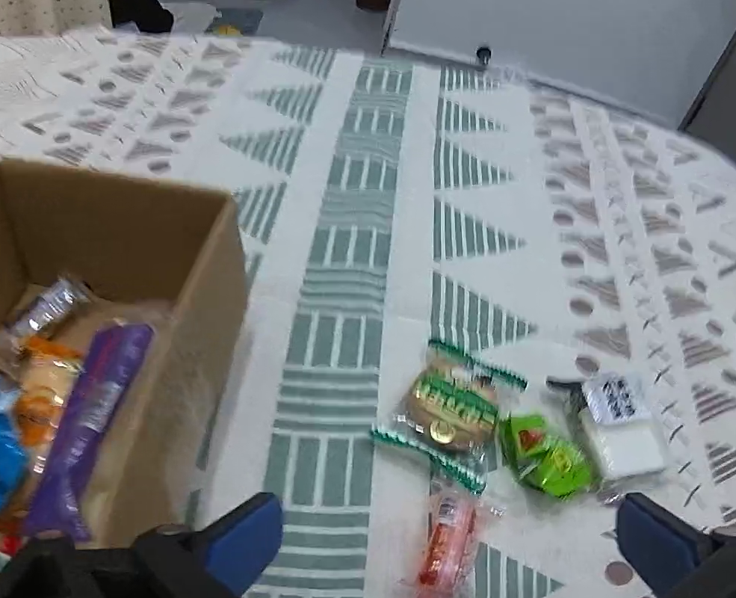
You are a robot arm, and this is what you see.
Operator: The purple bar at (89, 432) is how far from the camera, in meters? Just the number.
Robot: 0.195
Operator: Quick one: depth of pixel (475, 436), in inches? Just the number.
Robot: 10.6
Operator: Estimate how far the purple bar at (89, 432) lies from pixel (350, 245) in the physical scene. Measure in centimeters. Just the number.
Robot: 22.5
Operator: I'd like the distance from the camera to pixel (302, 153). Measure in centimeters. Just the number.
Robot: 44.2
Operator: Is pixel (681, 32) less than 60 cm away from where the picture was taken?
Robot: no
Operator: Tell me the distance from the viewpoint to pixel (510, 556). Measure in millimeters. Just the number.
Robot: 244
